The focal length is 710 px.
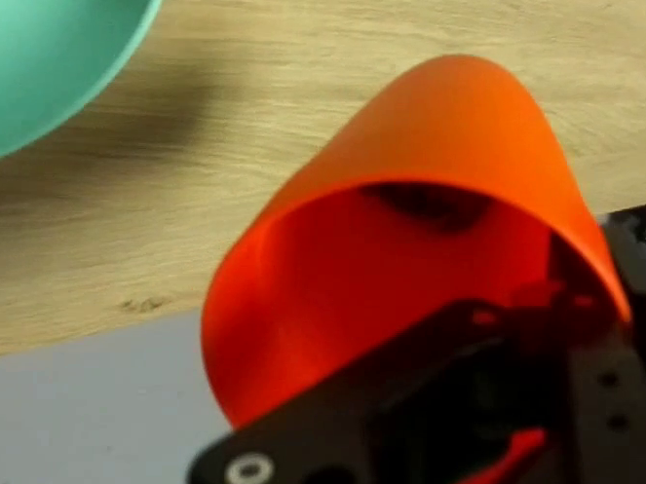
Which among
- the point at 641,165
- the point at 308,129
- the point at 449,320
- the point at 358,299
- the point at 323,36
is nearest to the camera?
the point at 449,320

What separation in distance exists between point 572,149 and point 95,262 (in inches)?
15.60

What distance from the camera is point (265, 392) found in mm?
162

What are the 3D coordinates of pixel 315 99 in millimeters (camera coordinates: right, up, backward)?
(-4, 75, -381)

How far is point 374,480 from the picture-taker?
0.091m

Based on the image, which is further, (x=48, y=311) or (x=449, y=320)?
(x=48, y=311)

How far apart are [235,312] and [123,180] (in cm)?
20.8

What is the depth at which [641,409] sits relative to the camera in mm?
87

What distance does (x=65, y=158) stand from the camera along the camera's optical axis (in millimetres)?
323

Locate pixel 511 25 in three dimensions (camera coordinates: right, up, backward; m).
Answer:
(0.118, 0.137, -0.433)

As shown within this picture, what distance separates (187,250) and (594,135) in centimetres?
37.5

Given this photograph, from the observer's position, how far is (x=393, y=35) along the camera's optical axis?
0.381m

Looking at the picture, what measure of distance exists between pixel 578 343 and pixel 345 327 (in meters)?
0.092

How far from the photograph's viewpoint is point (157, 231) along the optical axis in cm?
37.9

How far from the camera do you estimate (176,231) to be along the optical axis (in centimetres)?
38.7

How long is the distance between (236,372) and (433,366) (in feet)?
0.197

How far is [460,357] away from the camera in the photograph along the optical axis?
10.8cm

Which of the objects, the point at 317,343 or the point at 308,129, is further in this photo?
the point at 308,129

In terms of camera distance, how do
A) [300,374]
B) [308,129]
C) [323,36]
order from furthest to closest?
[308,129] → [323,36] → [300,374]

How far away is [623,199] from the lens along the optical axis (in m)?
0.722

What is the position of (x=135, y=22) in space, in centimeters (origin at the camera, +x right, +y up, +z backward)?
(-5.4, 6.5, -22.0)

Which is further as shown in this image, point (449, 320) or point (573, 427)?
point (449, 320)

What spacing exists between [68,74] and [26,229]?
0.413 feet
